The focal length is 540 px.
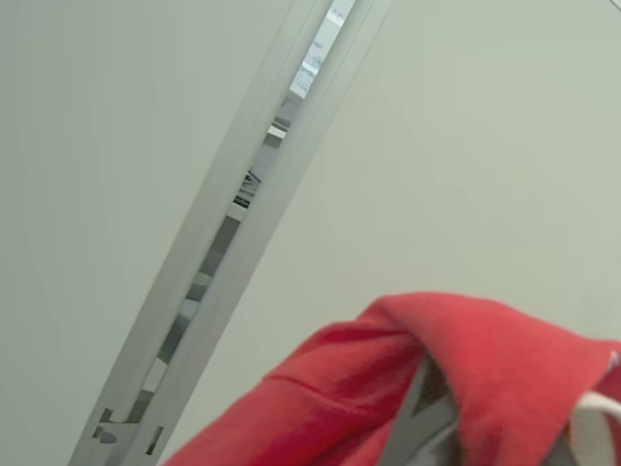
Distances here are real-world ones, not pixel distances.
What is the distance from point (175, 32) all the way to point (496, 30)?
1.103 feet

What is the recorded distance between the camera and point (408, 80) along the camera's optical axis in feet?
1.97

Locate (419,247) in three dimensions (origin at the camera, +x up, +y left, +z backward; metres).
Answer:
(-0.015, -0.127, -0.625)

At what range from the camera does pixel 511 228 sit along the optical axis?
634mm

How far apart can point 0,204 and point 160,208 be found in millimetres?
133

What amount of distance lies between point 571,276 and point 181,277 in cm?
47.3

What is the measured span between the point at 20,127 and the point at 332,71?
0.954 feet

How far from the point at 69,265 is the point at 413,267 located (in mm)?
347

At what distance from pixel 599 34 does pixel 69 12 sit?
566 mm

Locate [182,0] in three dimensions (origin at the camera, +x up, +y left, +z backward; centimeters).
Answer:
(21.8, 11.5, -57.4)

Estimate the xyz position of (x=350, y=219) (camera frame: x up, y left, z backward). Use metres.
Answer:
(0.015, -0.046, -0.613)

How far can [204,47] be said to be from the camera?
58.3 centimetres

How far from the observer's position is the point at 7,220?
0.58 metres

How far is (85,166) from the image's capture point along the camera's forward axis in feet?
1.91

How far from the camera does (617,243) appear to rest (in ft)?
2.15

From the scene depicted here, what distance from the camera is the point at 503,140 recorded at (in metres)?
0.62

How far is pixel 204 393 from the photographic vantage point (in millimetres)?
615

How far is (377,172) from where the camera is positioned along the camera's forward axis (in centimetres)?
60.8
